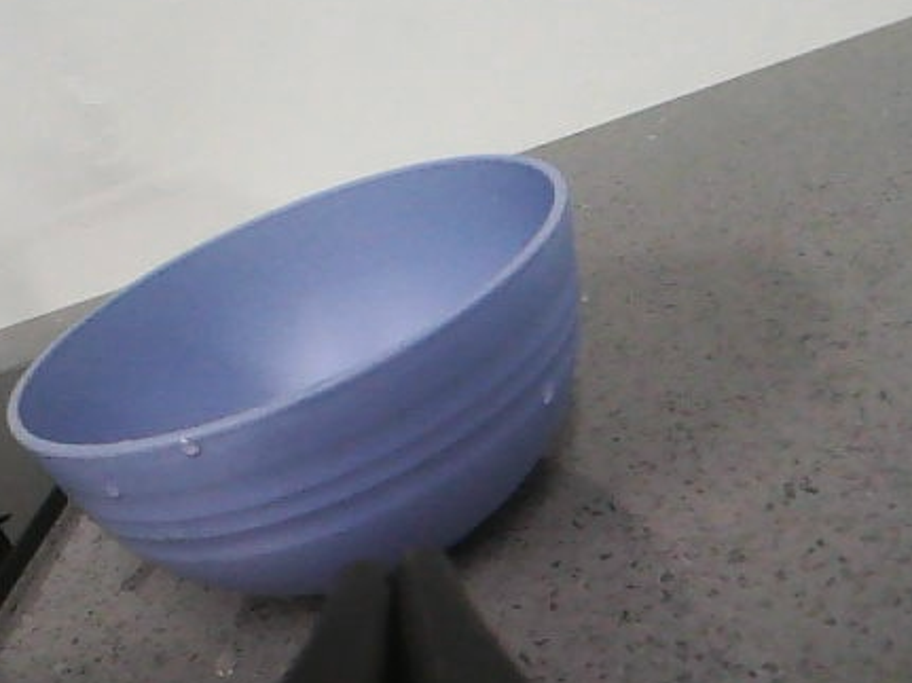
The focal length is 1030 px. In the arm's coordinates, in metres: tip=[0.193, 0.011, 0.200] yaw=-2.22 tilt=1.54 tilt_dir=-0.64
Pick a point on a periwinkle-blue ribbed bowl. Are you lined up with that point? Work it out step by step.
Periwinkle-blue ribbed bowl: at (335, 383)
Where the gripper would land if lowered straight down: below the picture
Gap right in the picture ≈ -0.012 m
Gap up in the picture ≈ 0.082 m
Picture right, in the arm's axes = (cos(yaw), sin(yaw)) = (cos(-2.22), sin(-2.22)) = (-0.605, -0.797)
Picture up, in the arm's axes = (-sin(yaw), cos(yaw)) = (0.797, -0.605)
Move = gap right · picture right + gap up · picture up = -0.012 · (-0.605, -0.797) + 0.082 · (0.797, -0.605) = (0.073, -0.040) m
Goal = tip + move = (0.193, 0.011) + (0.073, -0.040) = (0.266, -0.029) m
Distance to move = √(0.073² + (-0.040)²) = 0.083 m
Lined up (within 0.02 m)? 0.083 ≥ 0.02, so no
